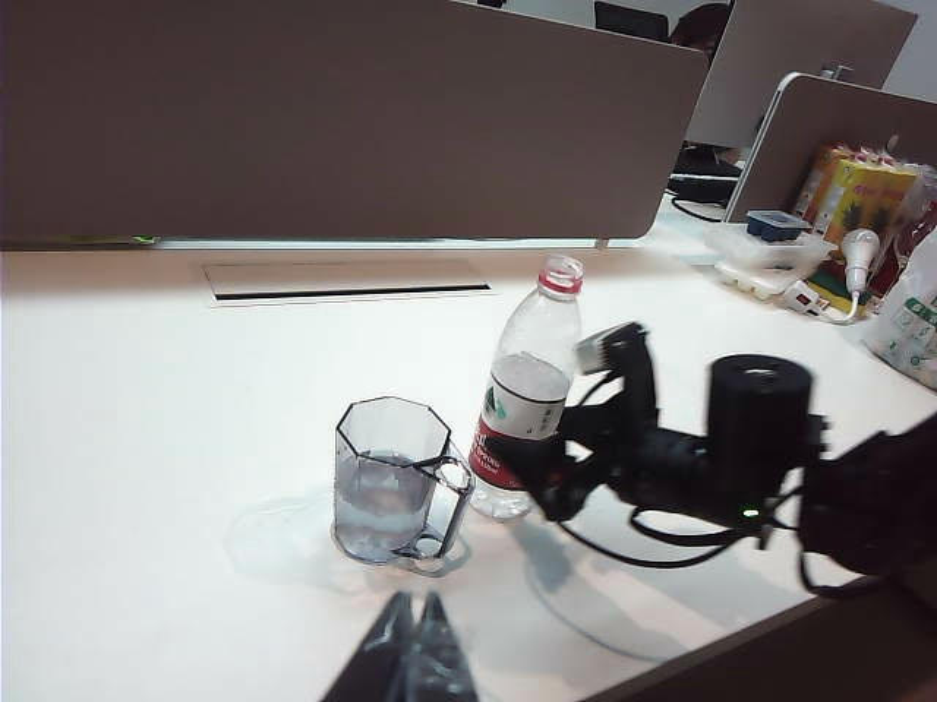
[request] Robot self-check: advance 610 mm in gripper direction; still short of the bottle at 532,373?
Options: Yes | No
[reply] No
[request] The bottle at 532,373 sits on which side of the fingers, left or right?
Options: right | left
[reply] right
